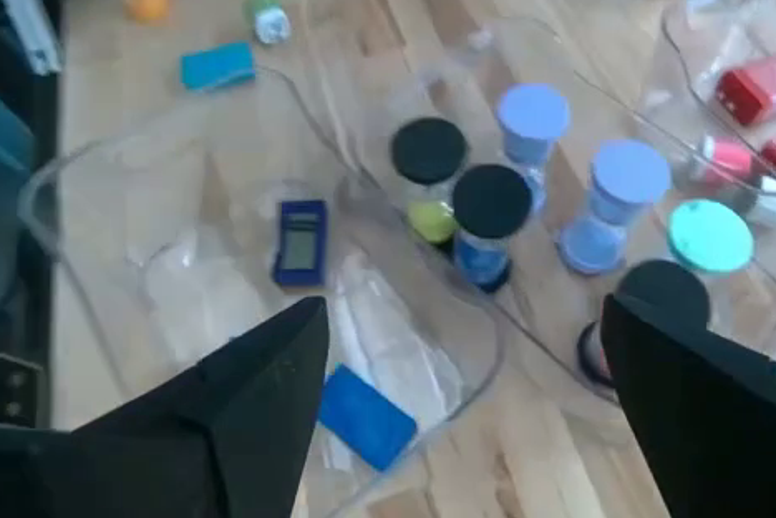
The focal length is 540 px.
For the teal cap, the width is five centimetres.
The camera's distance to the teal cap comes out to twenty-nine centimetres.
